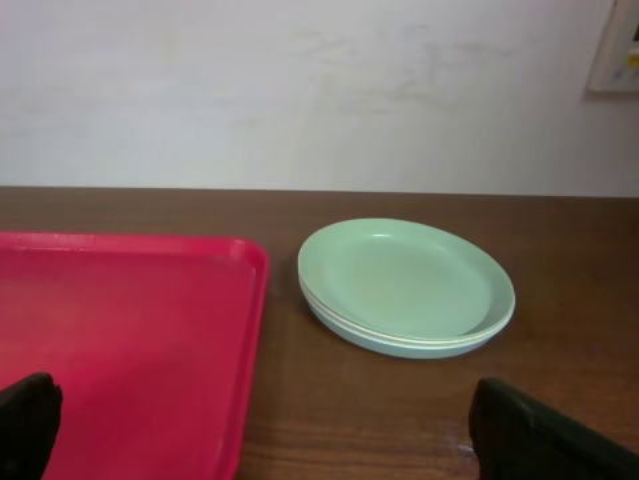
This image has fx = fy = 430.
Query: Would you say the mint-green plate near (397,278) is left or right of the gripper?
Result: Looks like right.
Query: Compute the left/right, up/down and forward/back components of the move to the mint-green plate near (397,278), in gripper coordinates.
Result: Move 5.0 inches right, 5.3 inches down and 11.4 inches forward.
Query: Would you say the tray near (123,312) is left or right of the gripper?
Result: Looks like left.
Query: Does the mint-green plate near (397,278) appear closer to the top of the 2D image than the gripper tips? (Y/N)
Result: Y.
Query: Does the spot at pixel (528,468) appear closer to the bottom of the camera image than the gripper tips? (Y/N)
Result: Y.
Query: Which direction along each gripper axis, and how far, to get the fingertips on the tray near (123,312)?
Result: The TCP reaches the tray near (123,312) after a tool-frame translation of 5.0 inches left, 5.9 inches down and 9.9 inches forward.
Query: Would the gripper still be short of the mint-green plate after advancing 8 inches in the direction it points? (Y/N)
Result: Y
